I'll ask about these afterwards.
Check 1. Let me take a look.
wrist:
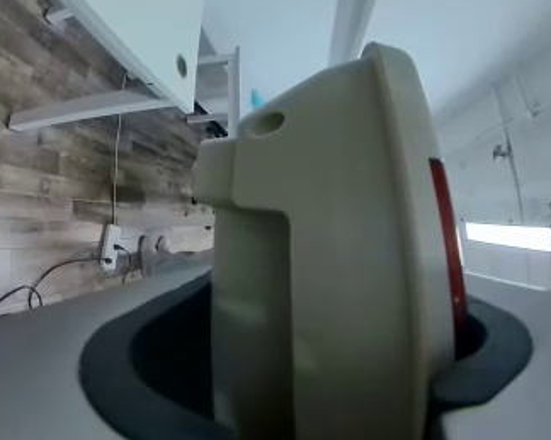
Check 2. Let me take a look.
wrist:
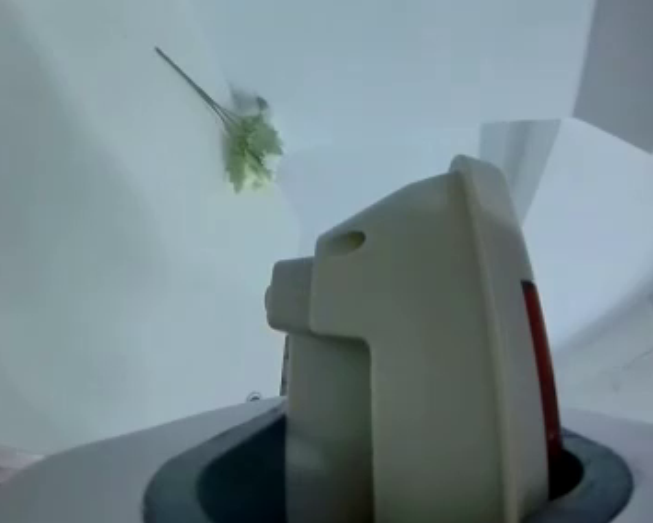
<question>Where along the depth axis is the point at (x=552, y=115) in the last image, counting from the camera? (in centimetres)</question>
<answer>It's 37.3 cm away.</answer>
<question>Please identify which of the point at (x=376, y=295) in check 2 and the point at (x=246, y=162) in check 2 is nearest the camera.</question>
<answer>The point at (x=376, y=295) in check 2.</answer>
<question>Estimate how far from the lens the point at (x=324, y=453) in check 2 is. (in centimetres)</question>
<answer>Estimated at 7.8 cm.</answer>
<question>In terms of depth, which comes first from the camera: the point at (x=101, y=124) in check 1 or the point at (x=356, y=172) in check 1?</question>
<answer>The point at (x=356, y=172) in check 1 is nearer the lens.</answer>
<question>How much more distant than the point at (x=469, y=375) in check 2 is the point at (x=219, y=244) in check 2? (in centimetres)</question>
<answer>41.4 cm.</answer>
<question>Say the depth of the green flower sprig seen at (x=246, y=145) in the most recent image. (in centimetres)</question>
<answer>Roughly 44.3 cm.</answer>
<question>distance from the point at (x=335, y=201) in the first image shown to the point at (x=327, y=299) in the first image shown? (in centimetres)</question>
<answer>That's roughly 2.7 cm.</answer>
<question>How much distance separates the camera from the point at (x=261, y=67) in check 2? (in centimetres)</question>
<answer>Approximately 39.7 cm.</answer>
